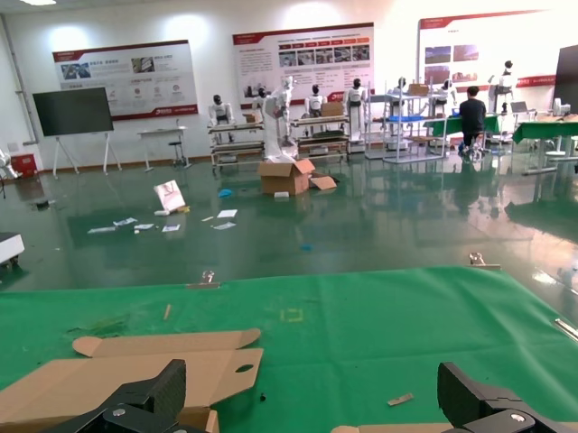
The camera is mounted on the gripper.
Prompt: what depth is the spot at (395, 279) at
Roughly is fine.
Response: 73 cm

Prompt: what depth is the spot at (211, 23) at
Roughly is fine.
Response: 632 cm

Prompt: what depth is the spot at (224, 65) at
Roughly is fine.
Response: 655 cm

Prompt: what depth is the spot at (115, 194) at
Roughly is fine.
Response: 505 cm

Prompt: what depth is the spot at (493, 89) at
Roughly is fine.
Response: 614 cm

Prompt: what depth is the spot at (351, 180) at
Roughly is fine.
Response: 507 cm

